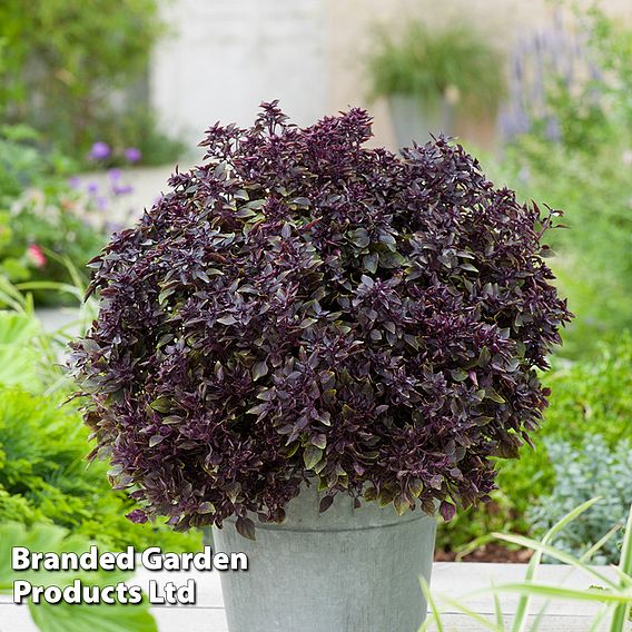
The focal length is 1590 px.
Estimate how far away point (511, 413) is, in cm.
128.2
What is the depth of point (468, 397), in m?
1.228
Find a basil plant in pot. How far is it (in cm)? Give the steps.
Position in the image: (321, 361)
Edge pixels: (254, 628), (369, 120)
Apparent size = √((369 − 254)² + (628 − 120)²) = 521 px
True size ≈ 41.2 cm
Depth = focal length × true size / apparent size = 1590 × 41.2 / 521 = 125.7 cm
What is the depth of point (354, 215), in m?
1.261
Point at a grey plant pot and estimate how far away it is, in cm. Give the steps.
Position in the image: (331, 570)
Edge pixels: (221, 581), (431, 559)
Apparent size = √((431 − 221)² + (581 − 559)²) = 211 px
True size ≈ 16.8 cm
Depth = focal length × true size / apparent size = 1590 × 16.8 / 211 = 126.6 cm
